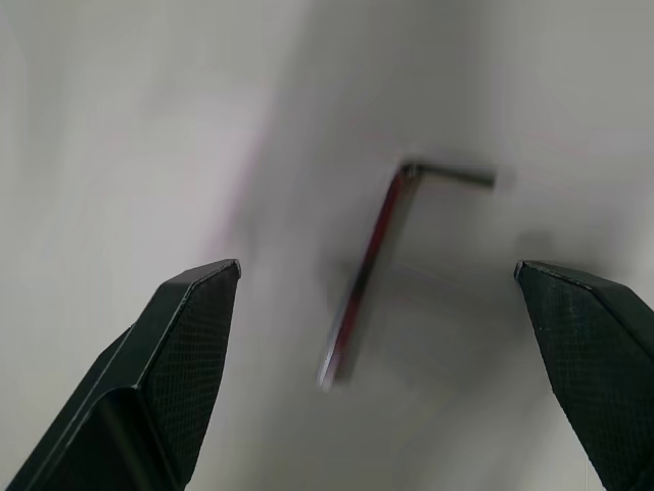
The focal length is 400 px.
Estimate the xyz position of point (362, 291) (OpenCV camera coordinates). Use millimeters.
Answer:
(11, 12, 109)

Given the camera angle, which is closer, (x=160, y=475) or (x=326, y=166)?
(x=160, y=475)

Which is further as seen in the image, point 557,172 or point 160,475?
point 557,172

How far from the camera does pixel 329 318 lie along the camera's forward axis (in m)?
0.111

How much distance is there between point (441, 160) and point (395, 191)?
1.4cm

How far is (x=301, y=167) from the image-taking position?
119 millimetres

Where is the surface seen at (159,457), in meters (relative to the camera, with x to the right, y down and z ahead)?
(-0.025, 0.033, 0.062)

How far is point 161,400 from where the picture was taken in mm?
61

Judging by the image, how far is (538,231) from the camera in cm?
10.0

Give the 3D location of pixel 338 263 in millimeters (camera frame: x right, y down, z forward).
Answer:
(4, 5, 112)

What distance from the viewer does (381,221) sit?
11.0cm

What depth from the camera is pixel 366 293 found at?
10.9 centimetres

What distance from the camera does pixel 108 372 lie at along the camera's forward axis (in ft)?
0.192

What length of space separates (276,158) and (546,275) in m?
0.078

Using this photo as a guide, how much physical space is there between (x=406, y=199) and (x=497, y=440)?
0.205 feet

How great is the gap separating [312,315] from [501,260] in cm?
5.1

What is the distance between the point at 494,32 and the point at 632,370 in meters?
0.086

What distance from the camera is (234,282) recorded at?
0.096 m

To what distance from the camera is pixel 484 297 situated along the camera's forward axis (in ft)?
0.334

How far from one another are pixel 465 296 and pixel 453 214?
2.1 centimetres

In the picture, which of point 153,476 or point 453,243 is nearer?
point 153,476
